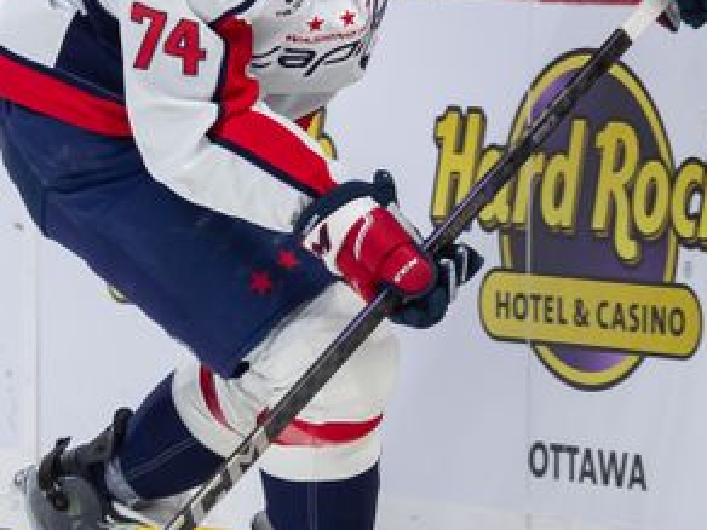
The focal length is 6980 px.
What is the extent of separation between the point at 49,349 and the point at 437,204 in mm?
958

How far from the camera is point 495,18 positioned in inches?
332

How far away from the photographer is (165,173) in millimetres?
7578

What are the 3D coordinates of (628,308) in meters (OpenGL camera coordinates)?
(0.32, -0.05, -8.18)

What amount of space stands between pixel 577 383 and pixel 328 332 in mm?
522

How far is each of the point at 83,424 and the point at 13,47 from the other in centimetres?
116

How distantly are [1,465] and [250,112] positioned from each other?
6.45 ft

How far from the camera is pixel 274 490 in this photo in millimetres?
8064

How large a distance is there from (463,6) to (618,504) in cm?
70

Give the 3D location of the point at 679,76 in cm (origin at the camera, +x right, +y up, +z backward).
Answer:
(38, 22, -810)

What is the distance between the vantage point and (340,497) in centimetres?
797

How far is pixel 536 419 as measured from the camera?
8.36 m

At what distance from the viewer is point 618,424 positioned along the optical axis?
819cm

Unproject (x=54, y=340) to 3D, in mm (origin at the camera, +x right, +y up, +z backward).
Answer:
(-400, -100, -9328)

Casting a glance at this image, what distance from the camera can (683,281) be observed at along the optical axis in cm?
807

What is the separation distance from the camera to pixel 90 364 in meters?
9.25

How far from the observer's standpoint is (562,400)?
27.3 feet

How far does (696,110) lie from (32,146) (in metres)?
0.79
